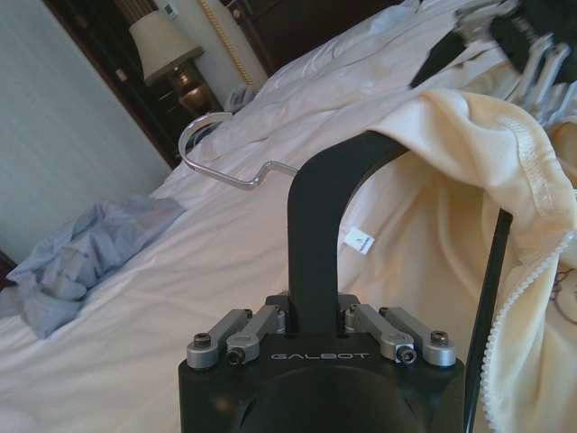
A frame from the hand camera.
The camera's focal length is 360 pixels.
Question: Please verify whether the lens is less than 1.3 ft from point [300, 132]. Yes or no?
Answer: no

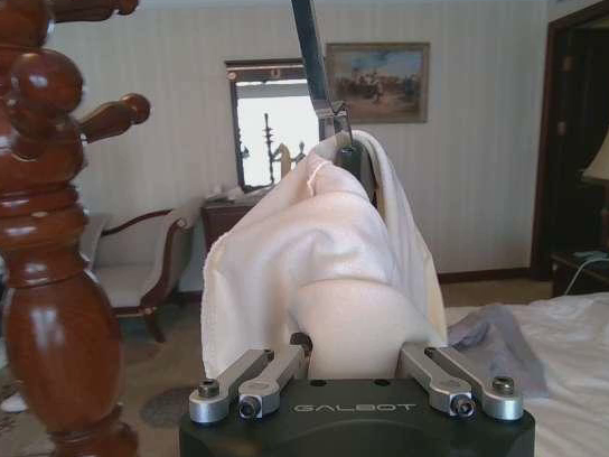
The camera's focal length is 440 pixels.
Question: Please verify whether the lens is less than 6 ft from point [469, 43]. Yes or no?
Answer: no

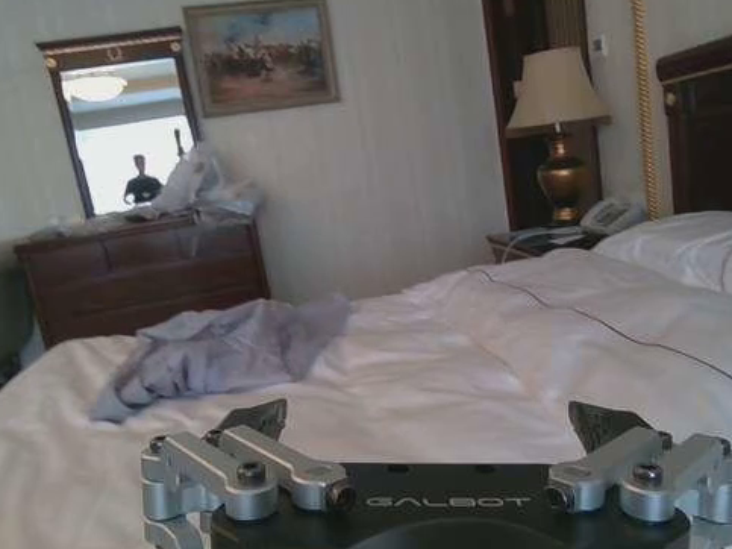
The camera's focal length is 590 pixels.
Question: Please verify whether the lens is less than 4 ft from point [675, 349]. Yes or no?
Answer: yes

